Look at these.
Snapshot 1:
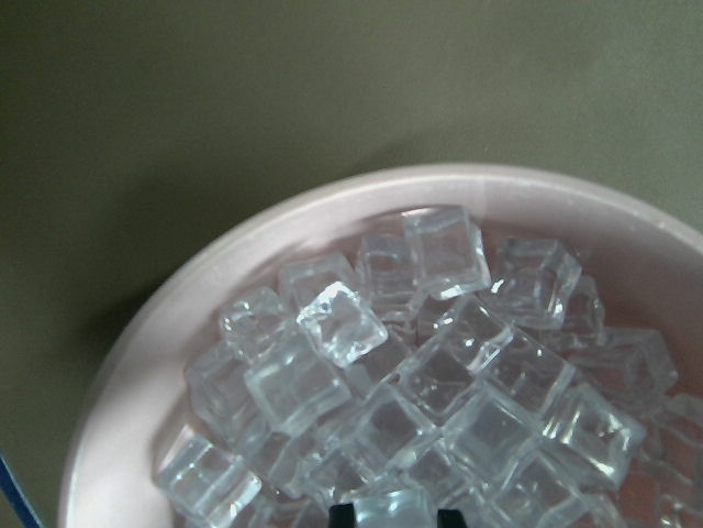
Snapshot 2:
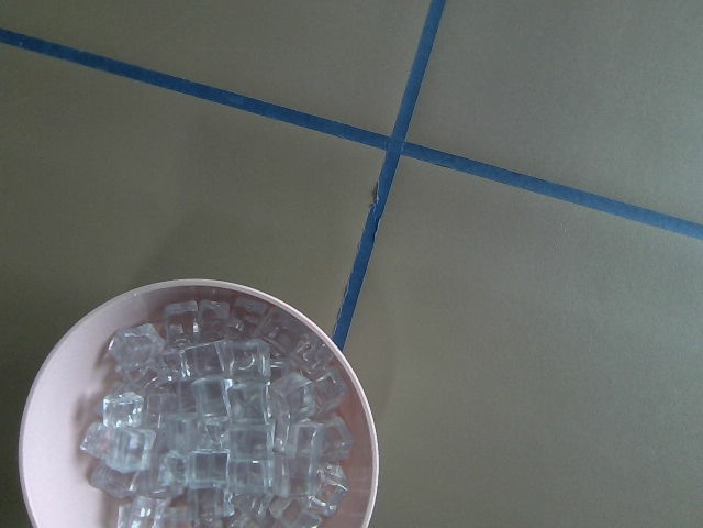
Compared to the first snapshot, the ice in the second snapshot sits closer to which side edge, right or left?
left
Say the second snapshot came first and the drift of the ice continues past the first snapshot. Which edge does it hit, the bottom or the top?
the top
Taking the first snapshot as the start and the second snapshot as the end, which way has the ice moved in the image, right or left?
left
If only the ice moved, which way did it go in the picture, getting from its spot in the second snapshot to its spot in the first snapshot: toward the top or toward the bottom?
toward the top
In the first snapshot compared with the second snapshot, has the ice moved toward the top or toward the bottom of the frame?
toward the top
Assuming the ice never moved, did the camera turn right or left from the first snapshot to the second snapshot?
right
